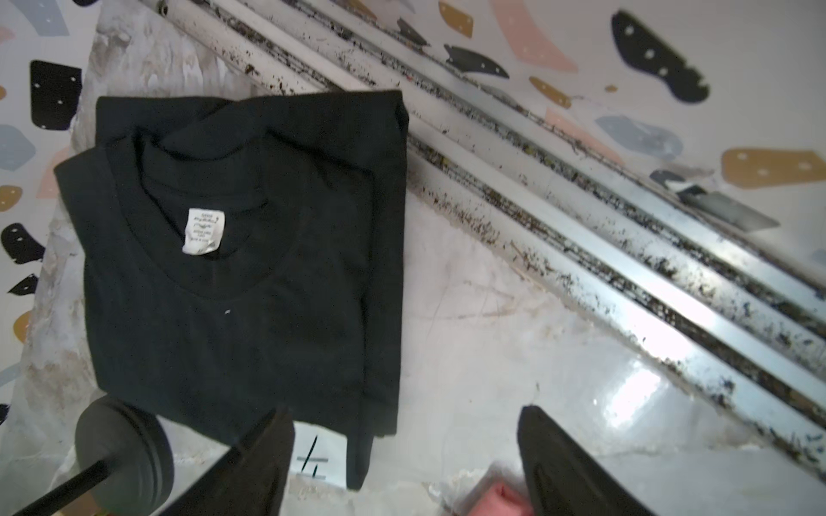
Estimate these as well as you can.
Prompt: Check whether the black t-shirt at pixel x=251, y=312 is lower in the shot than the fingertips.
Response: no

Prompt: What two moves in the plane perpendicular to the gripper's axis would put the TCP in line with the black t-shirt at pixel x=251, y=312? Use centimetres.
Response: left by 10.6 centimetres, then down by 3.1 centimetres

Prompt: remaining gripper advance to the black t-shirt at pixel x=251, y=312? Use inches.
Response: approx. 3.7 inches

